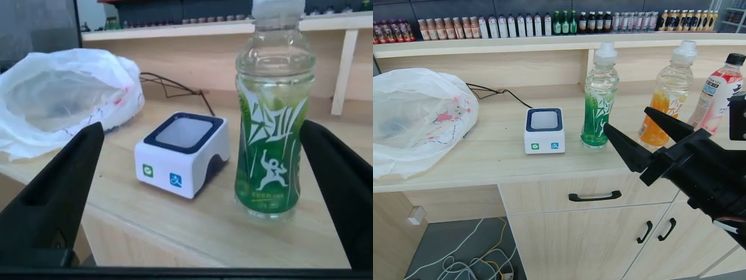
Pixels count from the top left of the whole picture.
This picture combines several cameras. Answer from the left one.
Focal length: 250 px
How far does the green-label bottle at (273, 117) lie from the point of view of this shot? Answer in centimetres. 21.5 centimetres.
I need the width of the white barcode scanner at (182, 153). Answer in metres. 0.134 metres.
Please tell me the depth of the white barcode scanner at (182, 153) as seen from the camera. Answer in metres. 0.314 metres.
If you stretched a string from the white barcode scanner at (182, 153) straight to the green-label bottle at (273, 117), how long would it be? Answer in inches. 5.2 inches.
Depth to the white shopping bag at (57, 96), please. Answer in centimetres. 66.6 centimetres.
